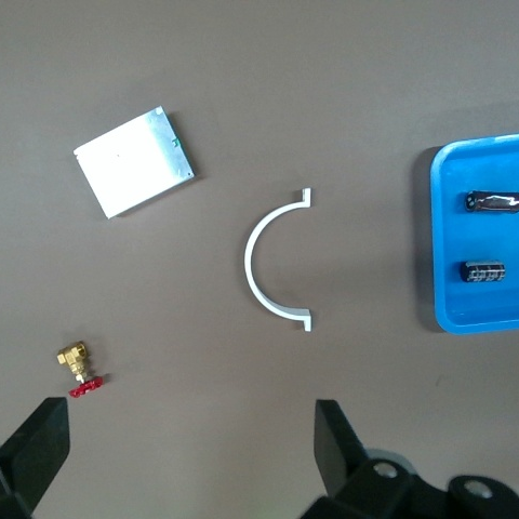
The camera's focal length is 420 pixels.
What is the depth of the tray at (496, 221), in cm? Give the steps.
Actual span ≈ 26.0 cm
Edges: (494, 137), (500, 328)
Span in the image = √((500 - 494)² + (328 - 137)²) = 191 px
Distance = focal length · actual span / span in the image = 420 · 26.0 / 191 = 57.2 cm
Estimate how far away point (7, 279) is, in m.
0.619
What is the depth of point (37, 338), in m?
0.634
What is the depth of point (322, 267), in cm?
60.2
